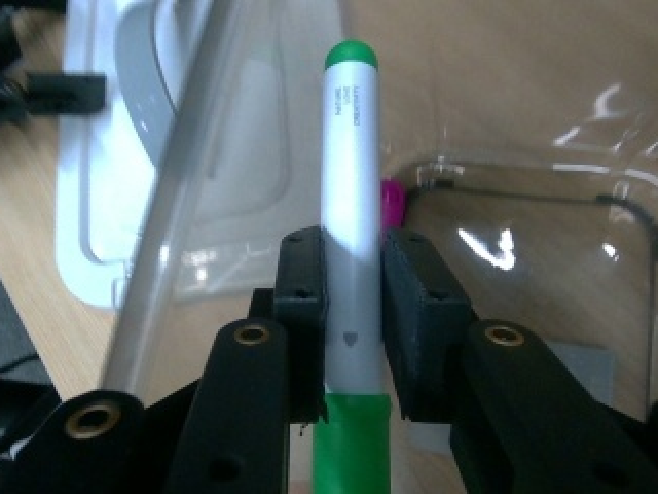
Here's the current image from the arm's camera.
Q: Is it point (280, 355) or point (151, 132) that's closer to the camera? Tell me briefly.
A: Point (280, 355) is nearer.
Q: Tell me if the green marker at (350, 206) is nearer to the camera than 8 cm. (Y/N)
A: N
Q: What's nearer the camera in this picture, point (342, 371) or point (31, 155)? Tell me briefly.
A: Point (342, 371) is closer to the camera.
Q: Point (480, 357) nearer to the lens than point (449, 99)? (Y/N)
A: Y
